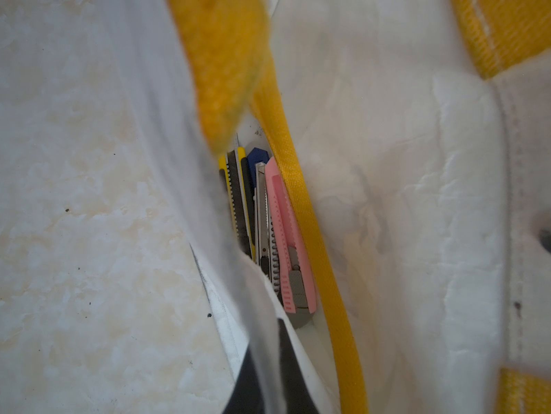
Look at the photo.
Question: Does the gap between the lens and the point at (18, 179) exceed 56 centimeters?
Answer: no

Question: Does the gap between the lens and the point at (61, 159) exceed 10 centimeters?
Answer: yes

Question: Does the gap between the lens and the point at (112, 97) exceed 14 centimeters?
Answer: yes

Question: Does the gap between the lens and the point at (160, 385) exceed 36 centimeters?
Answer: no

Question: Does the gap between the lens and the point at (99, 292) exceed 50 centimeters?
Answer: no

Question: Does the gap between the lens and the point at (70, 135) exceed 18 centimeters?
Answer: yes

